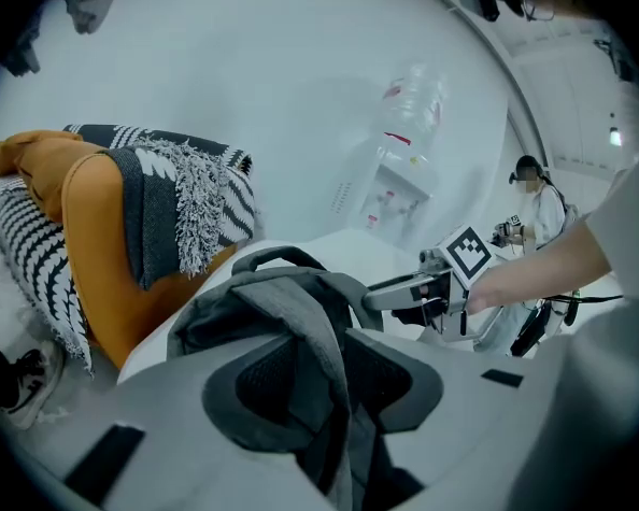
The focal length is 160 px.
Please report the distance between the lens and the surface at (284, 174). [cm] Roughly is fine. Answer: Maybe 70cm.
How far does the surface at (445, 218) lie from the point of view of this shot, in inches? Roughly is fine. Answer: About 37in from the camera.
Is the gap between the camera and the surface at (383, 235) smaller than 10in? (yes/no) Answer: No
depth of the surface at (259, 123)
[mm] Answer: Somewhere near 584mm.
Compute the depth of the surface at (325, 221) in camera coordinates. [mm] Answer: It's about 810mm away.
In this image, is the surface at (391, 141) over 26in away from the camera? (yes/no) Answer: No
